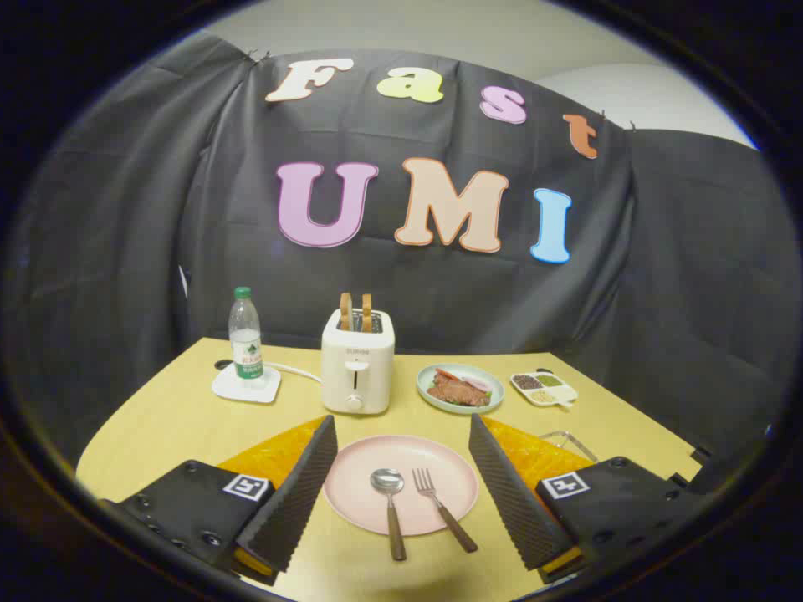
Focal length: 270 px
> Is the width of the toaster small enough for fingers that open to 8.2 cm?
nope
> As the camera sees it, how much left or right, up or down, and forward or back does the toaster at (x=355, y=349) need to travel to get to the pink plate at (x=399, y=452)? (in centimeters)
right: 6.9 cm, then down: 17.4 cm, then back: 5.4 cm
